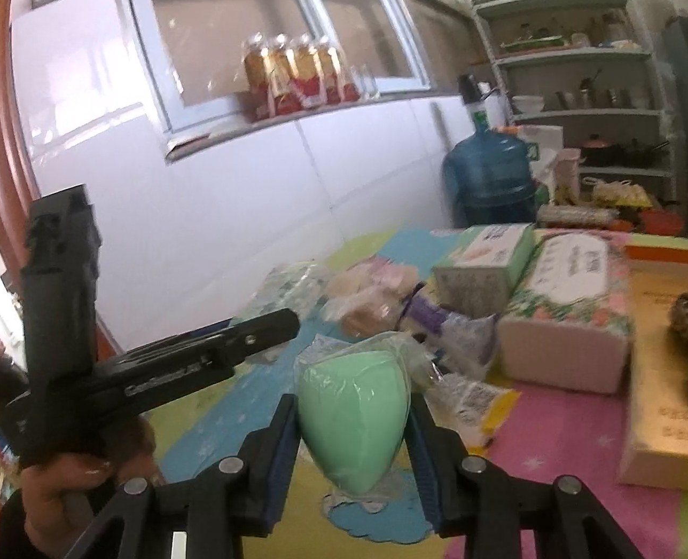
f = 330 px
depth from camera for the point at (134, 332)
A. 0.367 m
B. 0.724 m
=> A
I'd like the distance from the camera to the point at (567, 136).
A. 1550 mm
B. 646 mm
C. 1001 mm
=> A
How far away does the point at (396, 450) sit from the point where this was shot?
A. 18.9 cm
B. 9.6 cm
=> B
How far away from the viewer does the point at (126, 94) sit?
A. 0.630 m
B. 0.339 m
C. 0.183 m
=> B
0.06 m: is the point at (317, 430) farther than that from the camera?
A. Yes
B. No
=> A
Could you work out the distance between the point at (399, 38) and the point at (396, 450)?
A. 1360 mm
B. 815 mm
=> A
